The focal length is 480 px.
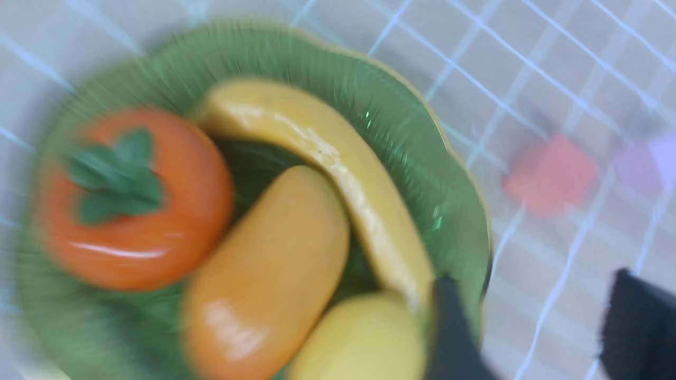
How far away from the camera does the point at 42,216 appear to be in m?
0.22

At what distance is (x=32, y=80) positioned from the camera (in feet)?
0.89

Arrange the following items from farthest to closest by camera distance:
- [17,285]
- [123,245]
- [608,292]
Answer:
[608,292]
[17,285]
[123,245]

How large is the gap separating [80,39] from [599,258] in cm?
36.7

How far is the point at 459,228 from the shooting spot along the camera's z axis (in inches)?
11.33

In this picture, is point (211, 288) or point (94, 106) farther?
point (94, 106)

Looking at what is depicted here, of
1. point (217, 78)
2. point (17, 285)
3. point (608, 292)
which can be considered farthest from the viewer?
point (608, 292)

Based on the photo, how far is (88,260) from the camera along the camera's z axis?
20.9 centimetres

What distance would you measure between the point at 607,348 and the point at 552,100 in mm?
280

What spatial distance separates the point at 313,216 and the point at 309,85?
88 millimetres

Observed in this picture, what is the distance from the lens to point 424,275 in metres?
0.24

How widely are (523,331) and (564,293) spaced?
0.135 ft

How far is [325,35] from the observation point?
314mm

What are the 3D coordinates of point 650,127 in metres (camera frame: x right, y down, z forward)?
(0.230, -0.054, 0.366)

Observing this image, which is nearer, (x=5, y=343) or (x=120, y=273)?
(x=120, y=273)

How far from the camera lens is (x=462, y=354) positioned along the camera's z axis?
0.08m

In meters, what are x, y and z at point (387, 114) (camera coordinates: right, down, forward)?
(0.023, -0.050, 0.283)

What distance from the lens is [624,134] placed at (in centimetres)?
36.1

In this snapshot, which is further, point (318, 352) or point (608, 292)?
point (608, 292)

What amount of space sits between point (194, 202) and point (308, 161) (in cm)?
6.3

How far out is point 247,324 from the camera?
21.0 cm

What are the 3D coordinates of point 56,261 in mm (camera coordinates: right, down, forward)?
(-148, 32, 244)

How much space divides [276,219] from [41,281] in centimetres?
12.5
